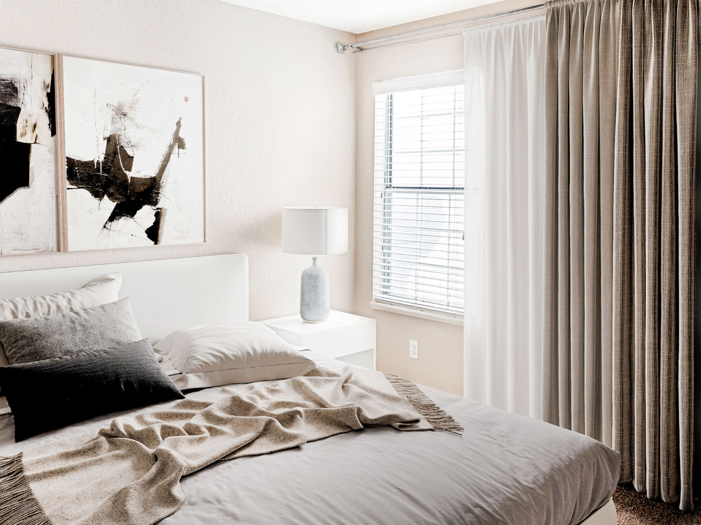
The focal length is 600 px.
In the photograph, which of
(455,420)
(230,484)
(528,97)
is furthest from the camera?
(528,97)

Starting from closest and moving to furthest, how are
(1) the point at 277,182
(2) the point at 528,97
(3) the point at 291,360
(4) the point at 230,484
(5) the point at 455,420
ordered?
(4) the point at 230,484 < (5) the point at 455,420 < (3) the point at 291,360 < (2) the point at 528,97 < (1) the point at 277,182

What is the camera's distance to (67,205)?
292cm

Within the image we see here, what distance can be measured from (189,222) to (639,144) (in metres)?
2.34

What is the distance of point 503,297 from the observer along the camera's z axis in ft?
11.3

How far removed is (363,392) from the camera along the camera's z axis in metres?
2.32

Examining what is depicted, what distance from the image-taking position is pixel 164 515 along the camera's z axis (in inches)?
59.6

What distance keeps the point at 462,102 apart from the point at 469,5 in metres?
0.55

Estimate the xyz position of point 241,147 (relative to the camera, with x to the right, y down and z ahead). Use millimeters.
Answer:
(-651, -689, 3616)

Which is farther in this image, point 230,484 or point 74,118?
point 74,118

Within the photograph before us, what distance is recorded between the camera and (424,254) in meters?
3.96

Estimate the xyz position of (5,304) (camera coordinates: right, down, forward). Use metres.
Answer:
(-1.43, 0.17, 2.51)

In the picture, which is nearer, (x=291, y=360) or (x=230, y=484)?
(x=230, y=484)

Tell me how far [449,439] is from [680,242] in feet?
4.81

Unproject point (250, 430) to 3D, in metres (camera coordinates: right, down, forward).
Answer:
(-0.33, 0.55, 1.97)

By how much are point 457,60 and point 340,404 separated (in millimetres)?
2350

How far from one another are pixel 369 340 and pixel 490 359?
2.58 feet

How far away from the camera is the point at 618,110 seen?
279 cm

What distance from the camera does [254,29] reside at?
3.61 m

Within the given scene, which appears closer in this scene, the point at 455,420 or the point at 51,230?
the point at 455,420

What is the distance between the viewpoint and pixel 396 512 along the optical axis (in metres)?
1.56

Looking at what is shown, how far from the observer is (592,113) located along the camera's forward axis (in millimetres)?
2899

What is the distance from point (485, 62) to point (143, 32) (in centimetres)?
185
